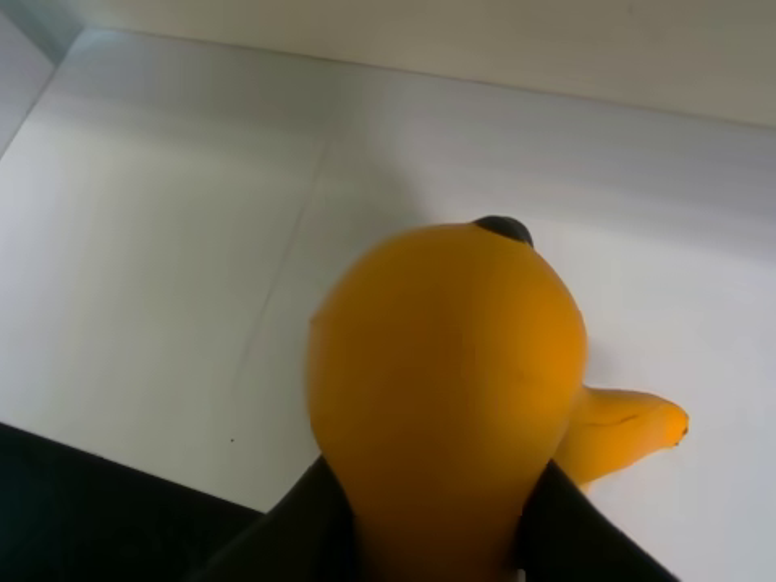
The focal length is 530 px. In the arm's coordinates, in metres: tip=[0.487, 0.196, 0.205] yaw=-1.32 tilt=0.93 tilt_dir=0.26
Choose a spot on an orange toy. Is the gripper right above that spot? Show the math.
Orange toy: pixel (447, 388)
Where the gripper would land: (403, 486)
Error right in the picture ≈ 0.008 m
Error up in the picture ≈ 0.010 m
Picture right, in the arm's axes = (cos(yaw), sin(yaw)) = (cos(-1.32), sin(-1.32)) = (0.248, -0.969)
Picture up, in the arm's axes = (-sin(yaw), cos(yaw)) = (0.969, 0.248)
Move = error right × picture right + error up × picture up = 0.008 × (0.248, -0.969) + 0.010 × (0.969, 0.248) = (0.012, -0.005) m
New position = tip + move = (0.487, 0.196) + (0.012, -0.005) = (0.499, 0.191) m
Distance to move = √(0.012² + (-0.005)²) = 0.013 m
Lined up (within 0.02 m)? 0.013 < 0.02, so yes
